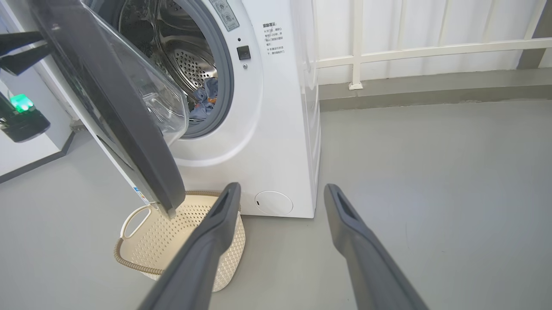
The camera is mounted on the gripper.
### Of the point at 189,177 and the point at 460,112, which one is farther from the camera?
The point at 460,112

### How far is the point at 69,125 located from the round cap at pixel 273,202?
170.9 cm

### Estimate depth: the point at 69,125.
142.9 cm

### I need to know which of the white railing at pixel 409,52 and the washing machine at pixel 280,129 is farther from the camera.
The white railing

### What's the camera depth reading for the point at 430,233?
50.4 cm

### Find which of the round cap at pixel 273,202 and the point at 330,93 lies farther from the camera.
The point at 330,93

### depth of the basket at pixel 172,233
62.7 cm

### Between the point at 189,177 and the white railing at pixel 409,52, how far is it?
112.5 cm

